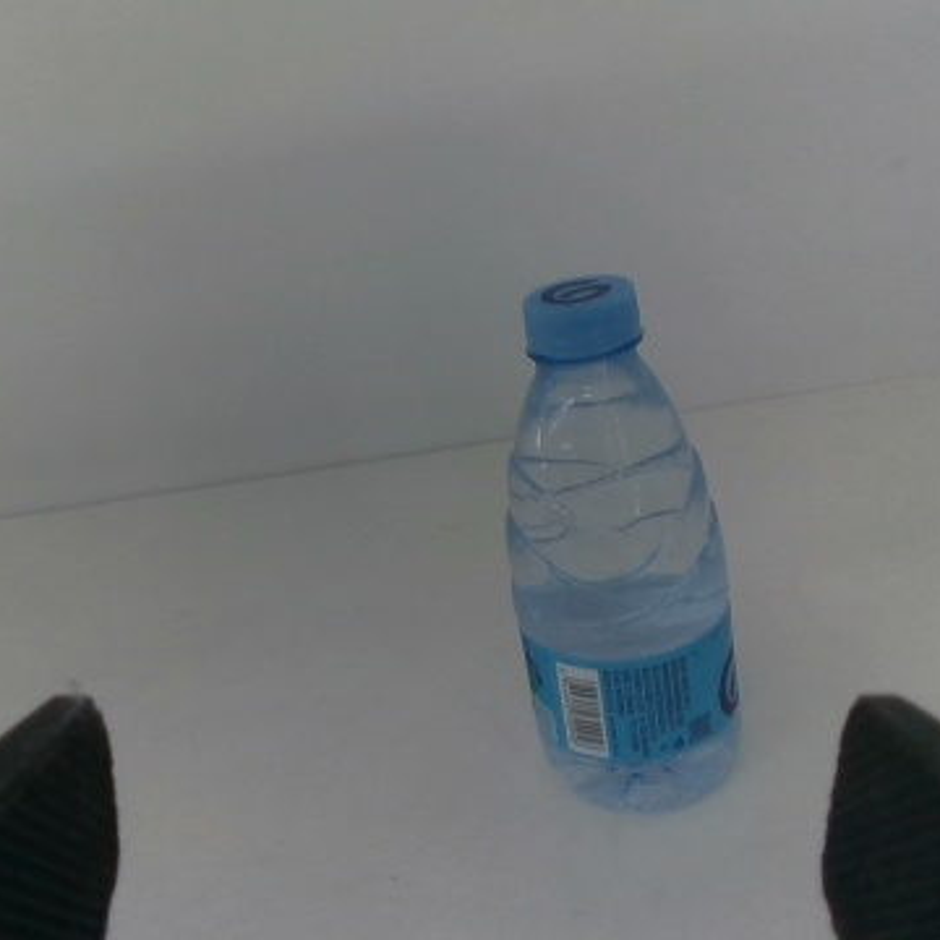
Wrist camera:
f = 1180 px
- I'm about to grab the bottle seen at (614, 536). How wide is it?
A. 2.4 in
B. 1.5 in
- A
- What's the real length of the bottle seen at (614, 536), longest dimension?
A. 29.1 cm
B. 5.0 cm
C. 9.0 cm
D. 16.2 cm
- D
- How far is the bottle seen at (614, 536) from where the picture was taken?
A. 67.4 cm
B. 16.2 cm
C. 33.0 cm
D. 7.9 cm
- C
